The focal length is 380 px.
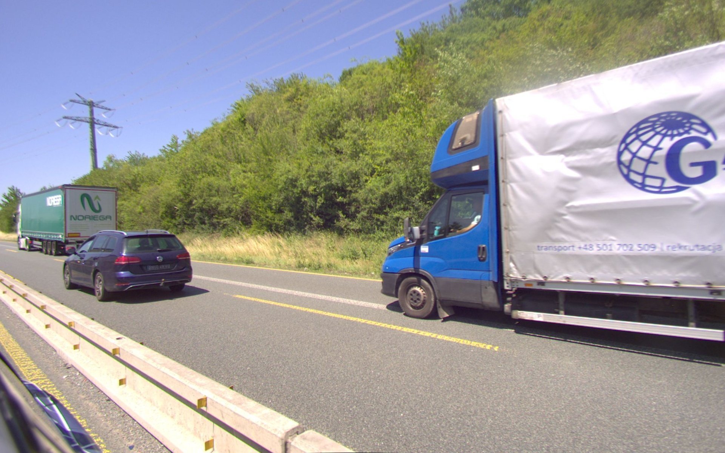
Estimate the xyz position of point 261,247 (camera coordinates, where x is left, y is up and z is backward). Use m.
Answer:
(4.70, -1.06, -18.47)

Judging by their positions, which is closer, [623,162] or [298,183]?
[623,162]

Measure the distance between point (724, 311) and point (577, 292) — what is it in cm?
135

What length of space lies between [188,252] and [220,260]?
0.55 m

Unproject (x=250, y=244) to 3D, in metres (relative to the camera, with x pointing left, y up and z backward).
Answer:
(5.41, -0.94, -19.17)

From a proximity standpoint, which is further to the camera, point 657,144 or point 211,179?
point 211,179

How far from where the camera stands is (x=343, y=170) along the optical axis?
1580cm

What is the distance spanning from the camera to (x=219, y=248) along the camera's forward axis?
6897 mm

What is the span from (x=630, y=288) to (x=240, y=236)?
19.4 metres

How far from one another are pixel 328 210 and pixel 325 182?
124 cm

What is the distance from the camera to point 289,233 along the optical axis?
19.2 m

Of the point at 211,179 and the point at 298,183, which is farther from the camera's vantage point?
the point at 211,179

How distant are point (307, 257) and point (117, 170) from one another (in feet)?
141

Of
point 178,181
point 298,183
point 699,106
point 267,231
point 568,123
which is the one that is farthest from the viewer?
point 178,181

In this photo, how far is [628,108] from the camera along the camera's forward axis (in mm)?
4043

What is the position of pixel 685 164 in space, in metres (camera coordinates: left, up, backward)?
(-3.28, 0.59, -3.76)

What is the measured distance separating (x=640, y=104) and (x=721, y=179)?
1.01 m

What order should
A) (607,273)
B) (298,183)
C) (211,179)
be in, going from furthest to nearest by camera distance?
(211,179)
(298,183)
(607,273)

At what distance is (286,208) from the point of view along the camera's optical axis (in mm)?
19016

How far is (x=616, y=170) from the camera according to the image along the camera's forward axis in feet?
14.0

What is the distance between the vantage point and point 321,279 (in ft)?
35.2

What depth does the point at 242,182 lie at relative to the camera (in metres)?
20.8

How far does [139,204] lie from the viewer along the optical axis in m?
35.3
